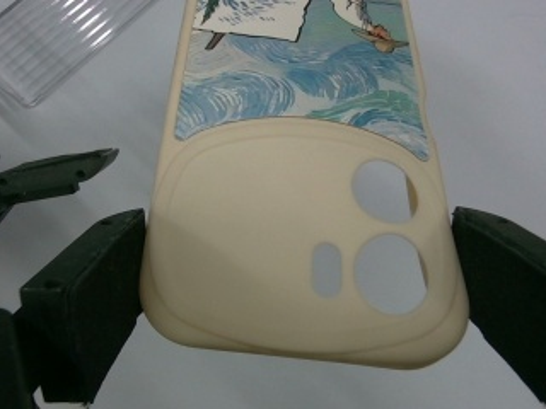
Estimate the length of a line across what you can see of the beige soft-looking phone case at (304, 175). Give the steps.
Real size ≈ 6.6 cm
Edges: (161, 160), (442, 190)
Size in pixels = √((442 - 161)² + (190 - 160)²) = 283 px
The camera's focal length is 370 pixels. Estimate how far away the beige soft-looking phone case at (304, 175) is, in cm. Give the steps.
Depth = focal length · real size / size in pixels = 370 · 6.6 / 283 = 8.6 cm
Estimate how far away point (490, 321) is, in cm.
7.8
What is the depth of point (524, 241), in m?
0.073
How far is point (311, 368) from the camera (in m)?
0.245
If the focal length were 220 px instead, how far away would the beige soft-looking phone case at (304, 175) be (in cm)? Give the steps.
Depth = focal length · real size / size in pixels = 220 · 6.6 / 283 = 5.1 cm
